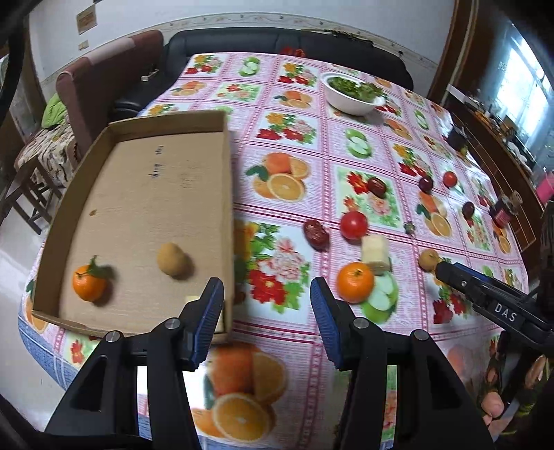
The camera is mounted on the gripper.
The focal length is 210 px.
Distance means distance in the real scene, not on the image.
Input: need distance the spot at pixel 348,96 to the spot at pixel 203,318
Reply in plain English.
Output: It comes to 0.449 meters.
Input: State how much farther from the camera the spot at pixel 348,96 is than the spot at pixel 396,214. Reply in plain English.
Output: Roughly 0.105 meters.
Input: The spot at pixel 238,161 vs the spot at pixel 279,251: is the first one farther from the camera?
Output: yes
Input: If you stretched a string from the spot at pixel 238,161 straight to the spot at pixel 363,270, how long would it be? Reply in plain English.
Output: I'd say 0.202 meters.
Input: Depth to the spot at pixel 203,318, please. Reply in plain English.
Output: It's about 0.080 meters away.
Input: When you look at this picture and think about how far things are from the camera, which would you say is nearer, the spot at pixel 415,149 or the spot at pixel 363,270? Reply in plain English.
Output: The spot at pixel 363,270 is the nearer one.
